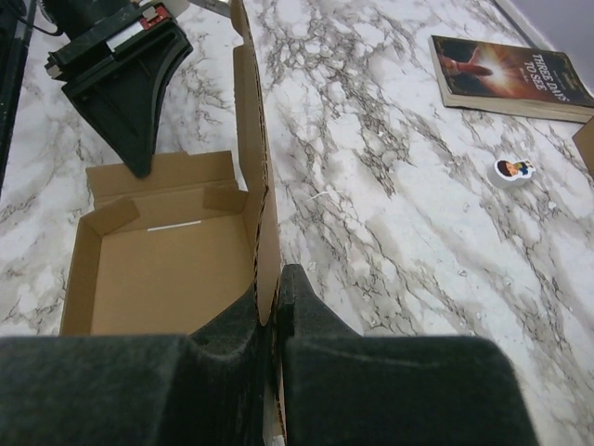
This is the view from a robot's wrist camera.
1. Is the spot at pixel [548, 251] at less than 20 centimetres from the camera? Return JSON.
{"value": false}
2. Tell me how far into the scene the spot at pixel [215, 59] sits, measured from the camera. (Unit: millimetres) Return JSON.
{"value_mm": 472}
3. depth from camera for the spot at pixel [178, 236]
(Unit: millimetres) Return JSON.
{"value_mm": 328}
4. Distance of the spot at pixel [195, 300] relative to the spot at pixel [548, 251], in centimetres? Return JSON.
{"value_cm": 34.8}
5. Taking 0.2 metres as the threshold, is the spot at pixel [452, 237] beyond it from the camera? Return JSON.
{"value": true}
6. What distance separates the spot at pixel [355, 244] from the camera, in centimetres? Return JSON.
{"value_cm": 35.2}
